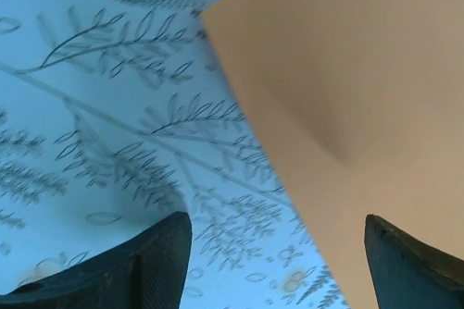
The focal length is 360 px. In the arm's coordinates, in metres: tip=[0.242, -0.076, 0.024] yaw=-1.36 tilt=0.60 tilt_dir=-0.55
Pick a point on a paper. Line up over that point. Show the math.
Paper: at (401, 81)
Where the gripper would land: (260, 201)
Error right in the image ≈ 0.068 m
Error up in the image ≈ 0.048 m
Image right, in the arm's axes = (cos(yaw), sin(yaw)) = (cos(-1.36), sin(-1.36)) = (0.209, -0.978)
Image up, in the arm's axes = (-sin(yaw), cos(yaw)) = (0.978, 0.209)
Move = error right · image right + error up · image up = 0.068 · (0.209, -0.978) + 0.048 · (0.978, 0.209) = (0.061, -0.056) m
Goal = tip + move = (0.242, -0.076) + (0.061, -0.056) = (0.303, -0.132) m
Distance to move = √(0.061² + (-0.056)²) = 0.083 m
Lined up before the move (within 0.02 m)? 0.083 ≥ 0.02, so no
